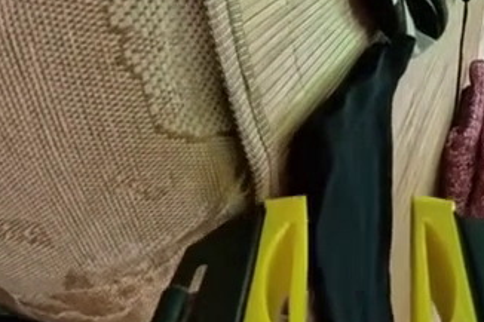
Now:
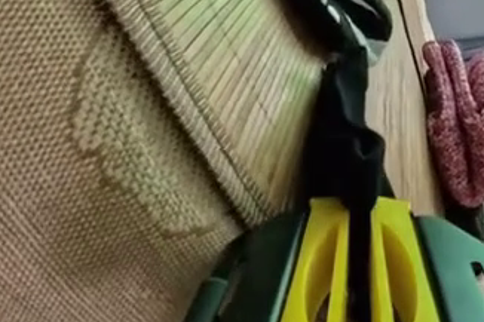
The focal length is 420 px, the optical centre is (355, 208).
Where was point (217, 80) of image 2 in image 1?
[259, 10]
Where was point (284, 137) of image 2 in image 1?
[306, 89]
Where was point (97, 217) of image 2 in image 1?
[102, 90]
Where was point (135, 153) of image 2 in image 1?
[157, 46]
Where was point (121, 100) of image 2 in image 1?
out of view
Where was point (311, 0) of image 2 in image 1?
out of view
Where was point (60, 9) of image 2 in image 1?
out of view
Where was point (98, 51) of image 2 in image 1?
out of view
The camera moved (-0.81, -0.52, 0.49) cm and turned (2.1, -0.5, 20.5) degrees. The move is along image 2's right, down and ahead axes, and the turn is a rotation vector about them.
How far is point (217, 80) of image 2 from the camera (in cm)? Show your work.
In image 1: (259, 10)
Lens distortion: too large to triangulate
Estimated depth ≈ 14.3 cm
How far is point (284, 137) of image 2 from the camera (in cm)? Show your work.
In image 1: (306, 89)
Lens distortion: small
Corrected for the turn = (306, 89) rotated by (-2.1, 0.5, -20.5) degrees = (275, 129)
Disparity in x = 275 − 284 = -9 px, too small to triangulate
Estimated depth ≈ 18.8 cm
